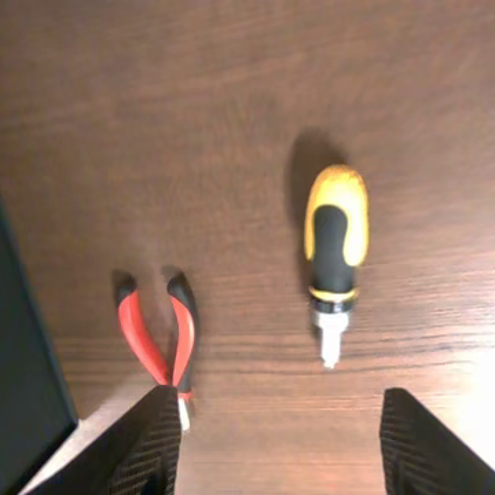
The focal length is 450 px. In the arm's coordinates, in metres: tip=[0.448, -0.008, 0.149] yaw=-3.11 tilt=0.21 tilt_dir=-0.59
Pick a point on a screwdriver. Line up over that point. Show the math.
Screwdriver: at (336, 217)
Where the gripper would land: (326, 237)
Error right in the image ≈ 0.004 m
Error up in the image ≈ 0.011 m
Image right, in the arm's axes = (cos(yaw), sin(yaw)) = (cos(-3.11), sin(-3.11)) = (-1.000, -0.032)
Image up, in the arm's axes = (-sin(yaw), cos(yaw)) = (0.032, -1.000)
Move = error right × image right + error up × image up = 0.004 × (-1.000, -0.032) + 0.011 × (0.032, -1.000) = (-0.004, -0.011) m
Target = tip + move = (0.448, -0.008) + (-0.004, -0.011) = (0.444, -0.019) m
Length of the move = √((-0.004)² + (-0.011)²) = 0.012 m
Lined up before moving (within 0.02 m)? 0.012 < 0.02, so yes
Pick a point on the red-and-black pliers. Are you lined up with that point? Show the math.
Red-and-black pliers: at (140, 343)
Where the gripper would land: (326, 237)
Error right in the image ≈ -0.116 m
Error up in the image ≈ -0.081 m
Image right, in the arm's axes = (cos(yaw), sin(yaw)) = (cos(-3.11), sin(-3.11)) = (-1.000, -0.032)
Image up, in the arm's axes = (-sin(yaw), cos(yaw)) = (0.032, -1.000)
Move = error right × image right + error up × image up = -0.116 × (-1.000, -0.032) + (-0.081) × (0.032, -1.000) = (0.113, 0.085) m
Target = tip + move = (0.448, -0.008) + (0.113, 0.085) = (0.561, 0.077) m
Length of the move = √(0.113² + 0.085²) = 0.141 m
Lined up (within 0.02 m)? 0.141 ≥ 0.02, so no
